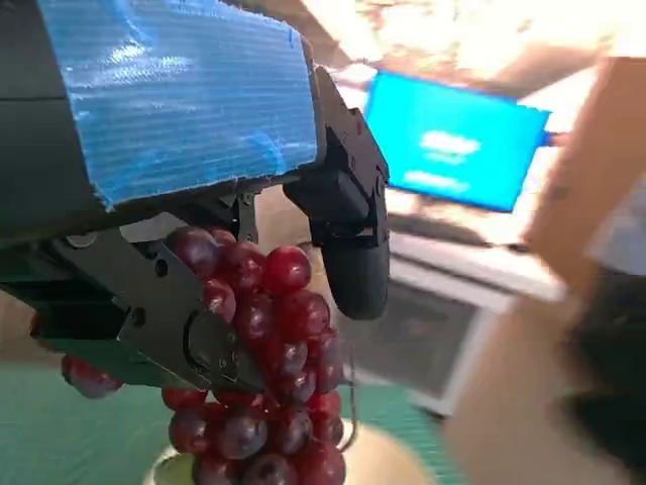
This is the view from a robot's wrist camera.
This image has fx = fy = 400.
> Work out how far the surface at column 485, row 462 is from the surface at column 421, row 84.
128 centimeters
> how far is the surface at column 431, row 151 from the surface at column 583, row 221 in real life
274 centimeters
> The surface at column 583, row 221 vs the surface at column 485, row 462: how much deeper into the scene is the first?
190 centimeters
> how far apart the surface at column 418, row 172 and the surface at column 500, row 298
46 centimeters
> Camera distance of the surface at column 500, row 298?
115 centimeters
